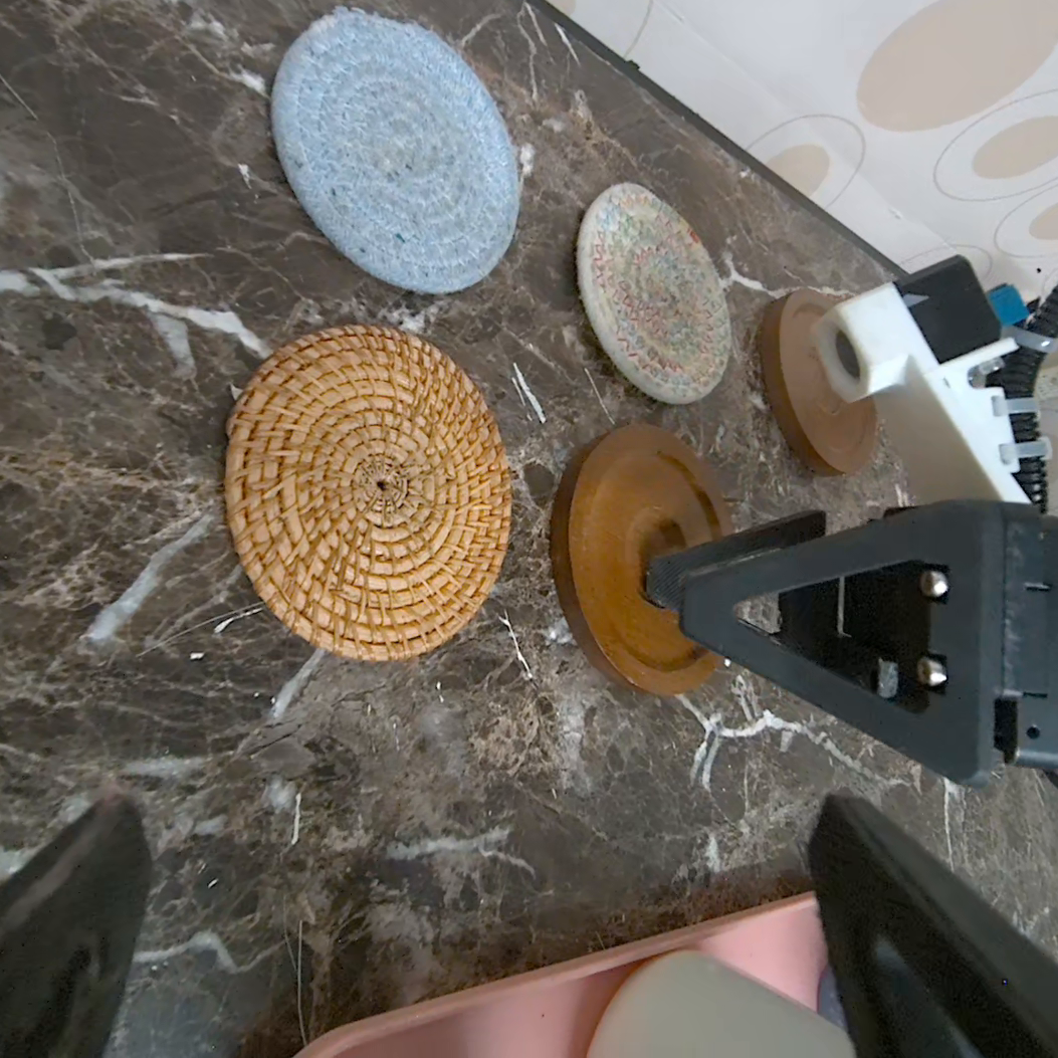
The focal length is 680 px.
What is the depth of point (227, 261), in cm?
21.7
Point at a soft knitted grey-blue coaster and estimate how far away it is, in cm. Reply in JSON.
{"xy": [393, 139], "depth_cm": 25.6}
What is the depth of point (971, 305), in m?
0.227
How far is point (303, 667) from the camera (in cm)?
20.6
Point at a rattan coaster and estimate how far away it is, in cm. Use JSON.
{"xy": [366, 482], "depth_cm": 22.5}
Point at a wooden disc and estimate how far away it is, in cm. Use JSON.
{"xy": [641, 502], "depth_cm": 29.7}
